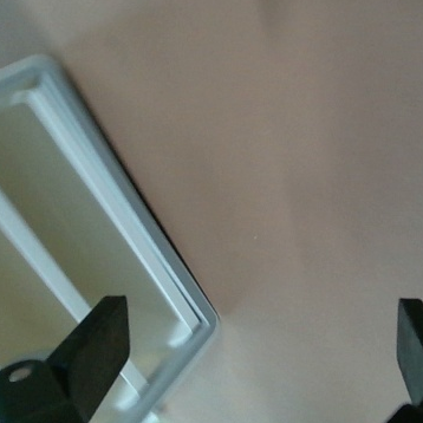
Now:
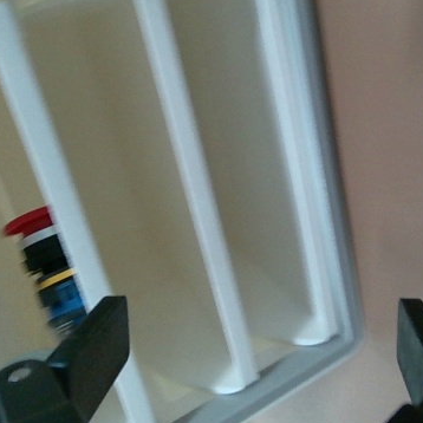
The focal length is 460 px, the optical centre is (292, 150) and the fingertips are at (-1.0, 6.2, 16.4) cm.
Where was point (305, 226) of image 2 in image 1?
[141, 257]
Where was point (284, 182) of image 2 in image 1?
[114, 231]
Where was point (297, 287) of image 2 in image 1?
[158, 305]
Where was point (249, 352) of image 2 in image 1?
[136, 368]
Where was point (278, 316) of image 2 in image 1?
[152, 332]
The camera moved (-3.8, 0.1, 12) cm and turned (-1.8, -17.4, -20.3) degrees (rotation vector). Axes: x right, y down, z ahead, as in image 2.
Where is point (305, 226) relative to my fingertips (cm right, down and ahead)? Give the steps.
In image 1: (141, 257)
Lens distortion: small
Without the rotation = (141, 257) rotated by (1.8, 17.4, 20.3) degrees = (260, 205)
Disparity in x = 260 − 305 = -45 px
Pixels from centre = 260 − 292 = -32 px
Depth = (focal length × move right − pixels from centre × move ahead) ÷ disparity = (460 × (-3.8) − (-32) × 12) ÷ (-45) = (-1748 − (-384)) ÷ (-45) = -1364 ÷ (-45) = 30.3 cm
Right of the camera = (x − centre x) × depth ÷ focal length = (305 − 292) × 30.3 ÷ 460 = 0.9 cm
Down from the camera = (y − centre y) × depth ÷ focal length = (226 − 150) × 30.3 ÷ 460 = 5.0 cm
Offset = (right, down, depth) − fingertips = (0.9, 5.0, 30.3) − (-1.0, 6.2, 16.4) = (1.9, -1.2, 13.9) cm
Between the fingers? no
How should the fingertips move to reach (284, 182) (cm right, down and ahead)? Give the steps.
In image 1: (114, 231)
Lens distortion: small
Without the rotation = (114, 231) rotated by (1.8, 17.4, 20.3) degrees = (247, 173)
Disparity in x = 247 − 284 = -37 px
Pixels from centre = 247 − 292 = -45 px
Depth = (focal length × move right − pixels from centre × move ahead) ÷ disparity = (460 × (-3.8) − (-45) × 12) ÷ (-37) = (-1748 − (-540)) ÷ (-37) = -1208 ÷ (-37) = 32.6 cm
Right of the camera = (x − centre x) × depth ÷ focal length = (284 − 292) × 32.6 ÷ 460 = -0.6 cm
Down from the camera = (y − centre y) × depth ÷ focal length = (182 − 150) × 32.6 ÷ 460 = 2.3 cm
Offset = (right, down, depth) − fingertips = (-0.6, 2.3, 32.6) − (-1.0, 6.2, 16.4) = (0.4, -3.9, 16.2) cm
Between the fingers? no
